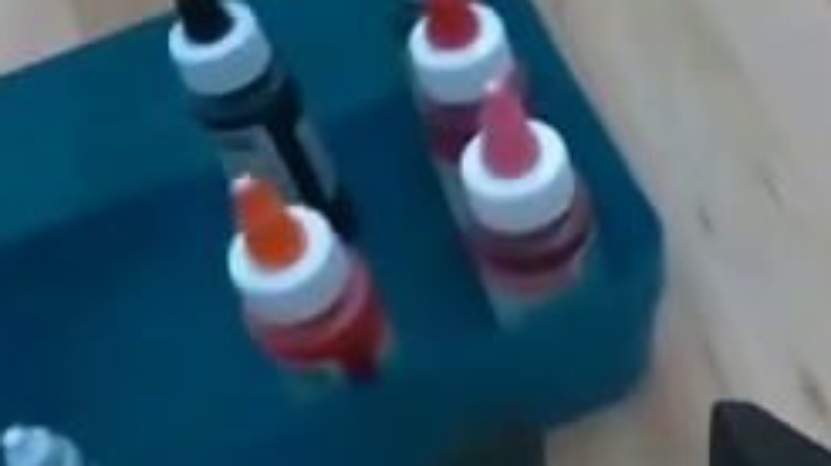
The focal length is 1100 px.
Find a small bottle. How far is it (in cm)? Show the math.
Position in the image: (244, 96)
Endpoints: (207, 129), (292, 81)
Size in pixels = sqrt((292 - 207)^2 + (129 - 81)^2) = 98 px
True size: about 3.0 cm
Distance = focal length * true size / size in pixels = 1100 * 3.0 / 98 = 33.7 cm
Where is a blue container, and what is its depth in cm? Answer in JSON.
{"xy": [15, 298], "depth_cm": 40.9}
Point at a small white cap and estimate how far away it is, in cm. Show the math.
Position in the image: (525, 200)
Endpoints: (464, 196), (570, 163)
Size in pixels = sqrt((570 - 464)^2 + (196 - 163)^2) = 111 px
True size: about 2.8 cm
Distance = focal length * true size / size in pixels = 1100 * 2.8 / 111 = 27.7 cm
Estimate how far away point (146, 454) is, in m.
0.358
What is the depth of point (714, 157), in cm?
39.2
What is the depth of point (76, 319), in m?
0.398
